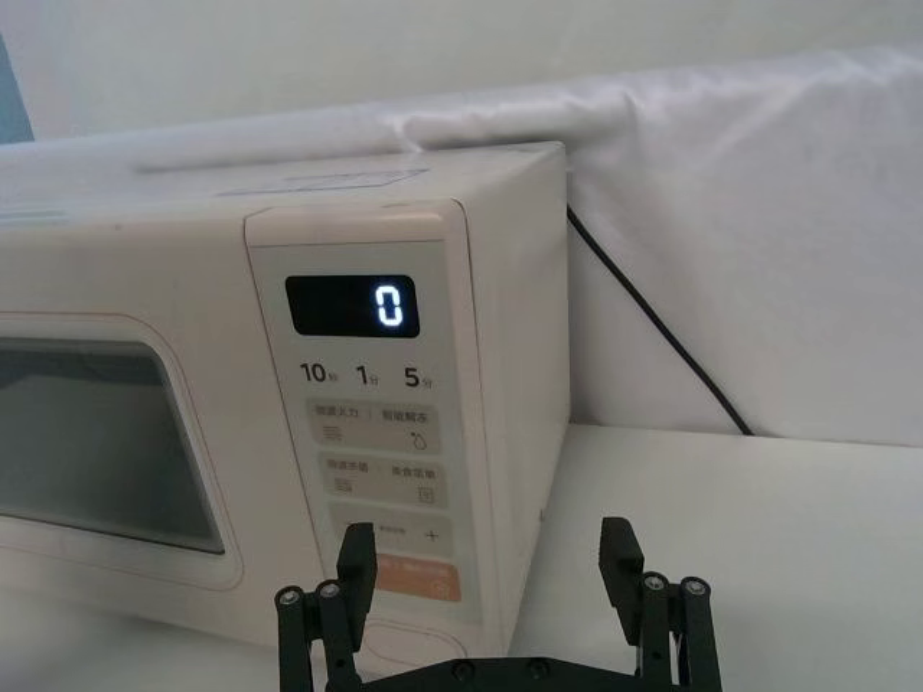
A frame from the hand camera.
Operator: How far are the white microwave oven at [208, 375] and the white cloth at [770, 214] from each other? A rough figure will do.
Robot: About 0.40 meters.
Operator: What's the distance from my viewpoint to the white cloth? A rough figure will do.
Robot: About 0.42 meters.
